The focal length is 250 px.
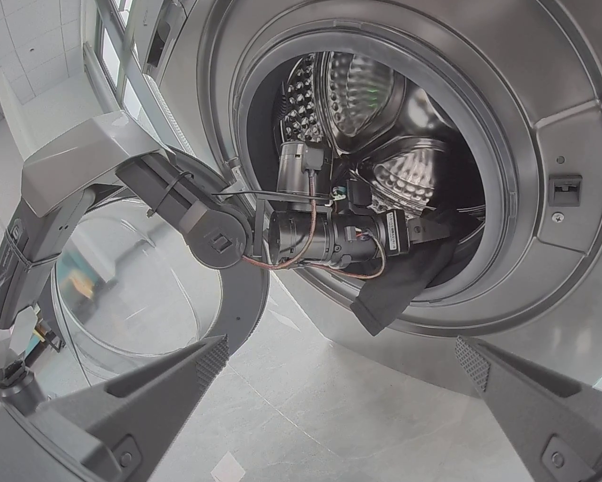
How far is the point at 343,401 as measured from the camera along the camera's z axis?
1.480 ft

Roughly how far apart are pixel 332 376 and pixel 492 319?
387 mm

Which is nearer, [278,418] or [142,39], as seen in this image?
[142,39]

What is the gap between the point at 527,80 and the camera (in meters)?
0.079

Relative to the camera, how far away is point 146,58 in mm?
285

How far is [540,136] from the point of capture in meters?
0.092

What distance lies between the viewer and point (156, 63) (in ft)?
0.950

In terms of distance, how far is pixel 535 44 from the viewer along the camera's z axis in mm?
63

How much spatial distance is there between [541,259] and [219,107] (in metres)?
0.384

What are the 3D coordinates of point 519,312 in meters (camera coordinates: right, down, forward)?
(0.212, 0.078, 0.182)

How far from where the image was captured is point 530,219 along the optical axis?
0.413 ft

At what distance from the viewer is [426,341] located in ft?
0.993

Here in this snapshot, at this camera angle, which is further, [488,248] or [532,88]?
[488,248]

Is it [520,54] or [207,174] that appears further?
[207,174]

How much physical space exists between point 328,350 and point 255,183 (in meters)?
0.432

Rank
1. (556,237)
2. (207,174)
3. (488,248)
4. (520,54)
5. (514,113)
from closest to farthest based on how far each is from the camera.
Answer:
(520,54)
(514,113)
(556,237)
(488,248)
(207,174)

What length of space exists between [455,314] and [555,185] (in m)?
0.193

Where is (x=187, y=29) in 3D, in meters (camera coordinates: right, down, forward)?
(-0.134, -0.225, 0.202)

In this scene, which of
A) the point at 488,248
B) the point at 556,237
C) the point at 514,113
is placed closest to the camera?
the point at 514,113

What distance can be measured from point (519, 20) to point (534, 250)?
6.26 inches

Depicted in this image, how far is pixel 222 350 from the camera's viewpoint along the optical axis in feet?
0.334

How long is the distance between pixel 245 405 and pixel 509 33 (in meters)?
0.711

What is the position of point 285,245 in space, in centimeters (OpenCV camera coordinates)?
(-1.5, 0.5, 24.0)
